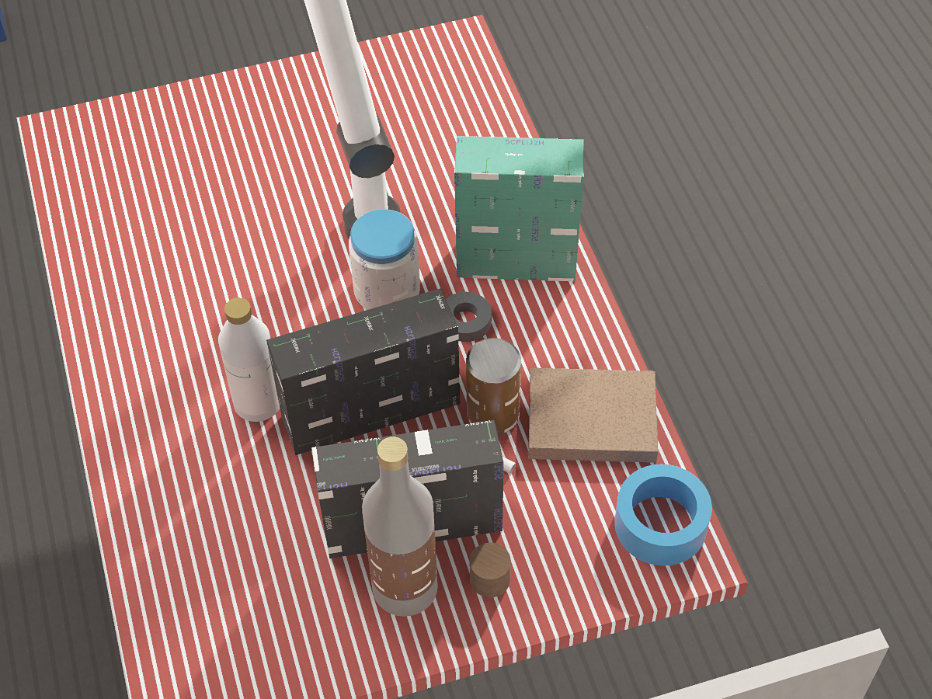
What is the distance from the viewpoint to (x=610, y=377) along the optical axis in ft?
6.28

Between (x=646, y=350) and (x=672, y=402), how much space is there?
0.12 metres

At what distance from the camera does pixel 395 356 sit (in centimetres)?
179.1

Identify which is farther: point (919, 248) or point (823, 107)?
point (823, 107)

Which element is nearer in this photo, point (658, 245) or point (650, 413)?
point (650, 413)

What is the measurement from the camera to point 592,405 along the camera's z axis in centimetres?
188.9

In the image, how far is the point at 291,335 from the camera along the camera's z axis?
1.78m

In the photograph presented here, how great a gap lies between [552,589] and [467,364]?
0.925ft

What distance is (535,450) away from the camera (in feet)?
6.09

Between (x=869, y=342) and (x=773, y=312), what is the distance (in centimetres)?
18.8

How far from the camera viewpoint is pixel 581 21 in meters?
3.42

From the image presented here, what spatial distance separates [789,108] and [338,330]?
1.76m

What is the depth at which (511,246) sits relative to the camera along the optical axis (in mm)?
1983

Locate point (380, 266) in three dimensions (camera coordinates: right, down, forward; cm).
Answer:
(-10.7, -10.5, 192.4)

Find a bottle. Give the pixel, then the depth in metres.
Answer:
(248, 363), 1.809 metres

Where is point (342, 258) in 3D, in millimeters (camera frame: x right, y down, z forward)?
(-168, -124, 2064)

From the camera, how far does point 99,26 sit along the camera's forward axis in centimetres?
342.5

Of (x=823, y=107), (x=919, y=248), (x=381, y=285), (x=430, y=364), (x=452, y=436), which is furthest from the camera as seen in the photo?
(x=823, y=107)
